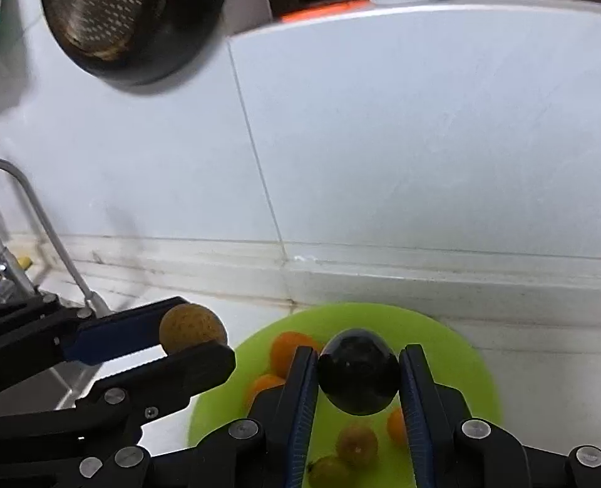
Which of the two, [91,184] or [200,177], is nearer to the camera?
[200,177]

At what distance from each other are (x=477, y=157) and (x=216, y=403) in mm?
260

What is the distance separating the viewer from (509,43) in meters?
0.18

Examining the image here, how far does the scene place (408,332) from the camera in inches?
11.29

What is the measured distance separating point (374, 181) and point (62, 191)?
0.43 metres

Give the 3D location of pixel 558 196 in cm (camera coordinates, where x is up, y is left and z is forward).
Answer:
(3.5, -17.7, 22.2)

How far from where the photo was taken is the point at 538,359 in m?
0.25

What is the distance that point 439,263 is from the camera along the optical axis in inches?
11.58

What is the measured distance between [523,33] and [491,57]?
0.03 metres

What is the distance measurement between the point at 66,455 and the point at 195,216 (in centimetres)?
30.9

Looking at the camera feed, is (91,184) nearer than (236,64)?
No

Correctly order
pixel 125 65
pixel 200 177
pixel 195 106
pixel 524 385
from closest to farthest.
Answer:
1. pixel 524 385
2. pixel 125 65
3. pixel 195 106
4. pixel 200 177

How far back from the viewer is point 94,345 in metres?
0.14

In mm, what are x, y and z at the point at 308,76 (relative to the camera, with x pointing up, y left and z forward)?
(115, -3, 249)

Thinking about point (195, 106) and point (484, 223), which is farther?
point (195, 106)

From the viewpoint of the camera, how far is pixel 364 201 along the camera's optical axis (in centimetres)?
29.1

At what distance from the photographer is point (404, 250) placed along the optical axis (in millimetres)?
304

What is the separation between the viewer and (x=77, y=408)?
9.3 cm

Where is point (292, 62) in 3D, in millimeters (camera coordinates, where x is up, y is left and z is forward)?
(125, 9, 246)

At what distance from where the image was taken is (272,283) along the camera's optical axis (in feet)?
1.21

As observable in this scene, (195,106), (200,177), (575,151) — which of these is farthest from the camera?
(200,177)

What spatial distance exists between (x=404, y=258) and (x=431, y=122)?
117 mm
